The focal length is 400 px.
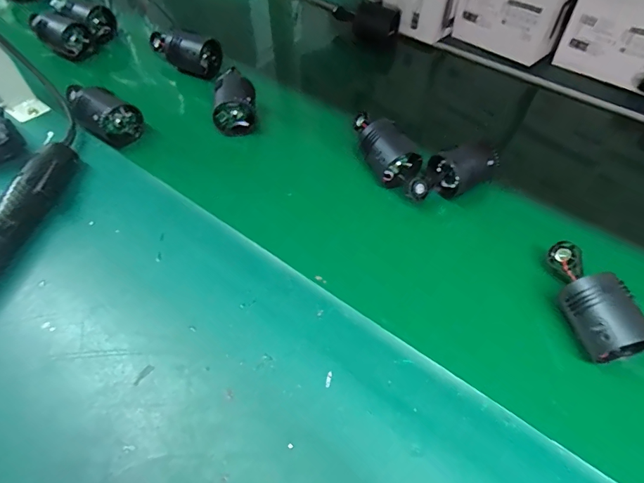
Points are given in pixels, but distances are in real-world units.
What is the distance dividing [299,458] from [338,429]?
36 millimetres

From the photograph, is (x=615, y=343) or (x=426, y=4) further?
(x=426, y=4)

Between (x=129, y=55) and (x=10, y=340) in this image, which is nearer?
(x=10, y=340)

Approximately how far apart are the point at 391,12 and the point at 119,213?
1.837 feet

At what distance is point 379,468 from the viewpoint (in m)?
0.305

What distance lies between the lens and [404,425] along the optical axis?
0.322m

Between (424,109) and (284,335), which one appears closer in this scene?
(284,335)

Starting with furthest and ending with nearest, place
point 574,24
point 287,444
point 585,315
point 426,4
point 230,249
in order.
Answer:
point 426,4 → point 574,24 → point 230,249 → point 585,315 → point 287,444

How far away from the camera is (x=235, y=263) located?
416mm

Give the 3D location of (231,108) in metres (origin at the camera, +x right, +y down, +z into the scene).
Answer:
(-0.119, -0.177, 0.535)

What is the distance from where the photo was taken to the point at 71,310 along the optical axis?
0.386 metres

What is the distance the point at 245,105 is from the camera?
53.5 cm

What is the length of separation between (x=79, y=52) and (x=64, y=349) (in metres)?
0.559

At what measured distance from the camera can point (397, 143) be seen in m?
0.481

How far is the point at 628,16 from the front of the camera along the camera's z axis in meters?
0.552

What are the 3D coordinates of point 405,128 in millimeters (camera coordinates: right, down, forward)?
(175, -238, 832)

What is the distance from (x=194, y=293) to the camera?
39.8 centimetres

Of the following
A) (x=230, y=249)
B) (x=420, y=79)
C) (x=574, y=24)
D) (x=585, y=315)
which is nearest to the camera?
(x=585, y=315)

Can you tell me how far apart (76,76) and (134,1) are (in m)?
1.326

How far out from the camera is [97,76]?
751mm

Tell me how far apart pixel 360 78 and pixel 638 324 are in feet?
2.438

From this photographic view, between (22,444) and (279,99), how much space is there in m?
0.906

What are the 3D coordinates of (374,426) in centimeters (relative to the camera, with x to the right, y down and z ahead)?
(4.2, 14.8, 32.0)
